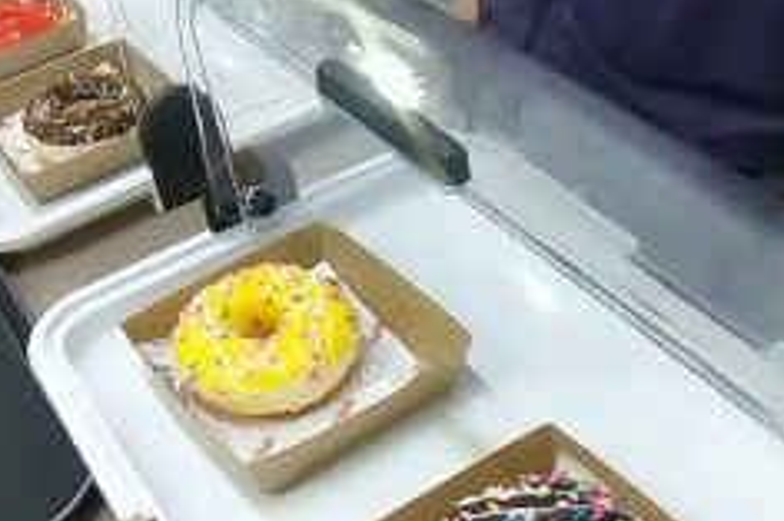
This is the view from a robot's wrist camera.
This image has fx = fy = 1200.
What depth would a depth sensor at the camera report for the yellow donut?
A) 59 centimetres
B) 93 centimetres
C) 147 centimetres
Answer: A
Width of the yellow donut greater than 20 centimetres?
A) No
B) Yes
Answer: A
